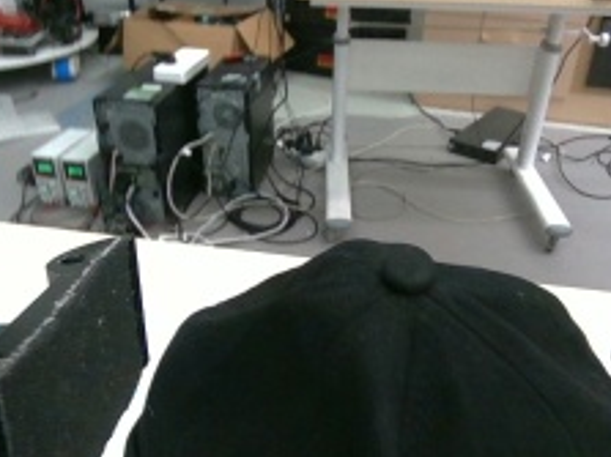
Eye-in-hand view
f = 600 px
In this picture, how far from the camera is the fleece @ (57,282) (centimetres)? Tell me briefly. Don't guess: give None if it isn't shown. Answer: None
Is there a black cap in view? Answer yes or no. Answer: yes
